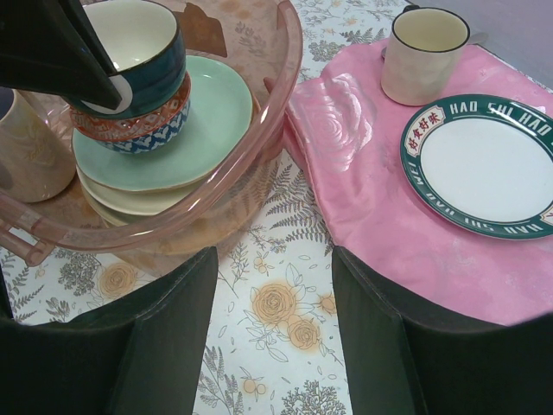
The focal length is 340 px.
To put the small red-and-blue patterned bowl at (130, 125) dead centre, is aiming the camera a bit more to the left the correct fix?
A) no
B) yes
B)
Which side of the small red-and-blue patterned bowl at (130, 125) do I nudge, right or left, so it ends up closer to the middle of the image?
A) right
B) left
B)
